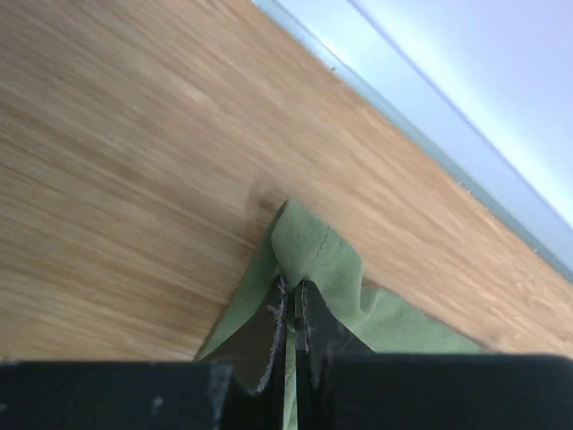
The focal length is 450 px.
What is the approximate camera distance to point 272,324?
0.333 feet

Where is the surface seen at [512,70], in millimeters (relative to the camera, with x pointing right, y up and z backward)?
(98, 63, -192)

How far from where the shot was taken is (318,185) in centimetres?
16.2

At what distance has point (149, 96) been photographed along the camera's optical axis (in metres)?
0.131

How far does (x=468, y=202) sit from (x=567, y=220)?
9.2cm

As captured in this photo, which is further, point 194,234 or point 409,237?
point 409,237

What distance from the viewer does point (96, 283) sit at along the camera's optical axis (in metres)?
0.128

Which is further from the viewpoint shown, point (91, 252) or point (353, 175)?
point (353, 175)

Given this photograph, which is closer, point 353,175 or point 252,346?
point 252,346

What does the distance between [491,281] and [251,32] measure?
0.165m

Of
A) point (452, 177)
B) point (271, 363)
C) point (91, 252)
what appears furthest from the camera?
point (452, 177)

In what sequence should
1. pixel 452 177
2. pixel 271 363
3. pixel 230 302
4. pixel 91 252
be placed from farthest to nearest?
1. pixel 452 177
2. pixel 230 302
3. pixel 91 252
4. pixel 271 363

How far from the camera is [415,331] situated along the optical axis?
19.1 centimetres

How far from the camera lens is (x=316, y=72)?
0.519ft

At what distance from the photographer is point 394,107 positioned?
0.181 metres

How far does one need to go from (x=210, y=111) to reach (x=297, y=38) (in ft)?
0.139

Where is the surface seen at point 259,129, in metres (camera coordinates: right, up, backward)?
(-0.009, 0.028, -0.149)

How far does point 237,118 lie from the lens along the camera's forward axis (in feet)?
0.475

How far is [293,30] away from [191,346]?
4.35 inches

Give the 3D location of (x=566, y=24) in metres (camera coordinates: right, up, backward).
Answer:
(0.115, 0.078, -0.181)

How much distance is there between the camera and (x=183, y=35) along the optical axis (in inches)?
5.29

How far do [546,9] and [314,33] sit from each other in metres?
0.098

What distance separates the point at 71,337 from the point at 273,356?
0.072m
